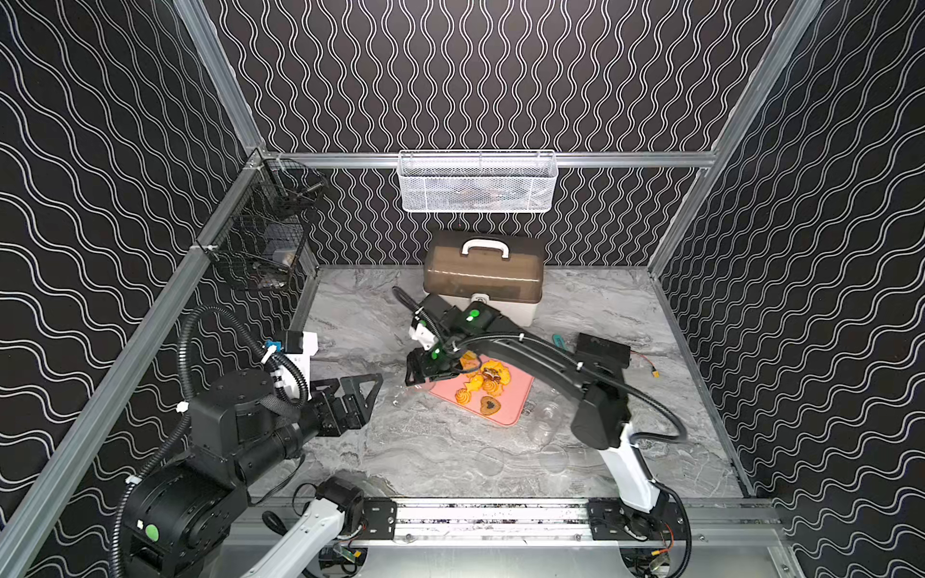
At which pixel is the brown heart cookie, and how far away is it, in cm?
(488, 405), 90.9 cm
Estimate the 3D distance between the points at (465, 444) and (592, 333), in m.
0.50
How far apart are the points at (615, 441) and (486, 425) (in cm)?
39.9
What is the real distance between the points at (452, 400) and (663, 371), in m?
0.58
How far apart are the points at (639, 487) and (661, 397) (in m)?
0.40
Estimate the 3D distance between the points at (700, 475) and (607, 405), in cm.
52.3
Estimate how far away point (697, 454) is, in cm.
84.3
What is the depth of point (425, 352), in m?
0.73
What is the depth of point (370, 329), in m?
1.07
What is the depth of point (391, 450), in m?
0.85
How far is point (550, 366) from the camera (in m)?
0.54
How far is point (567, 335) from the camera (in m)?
1.06
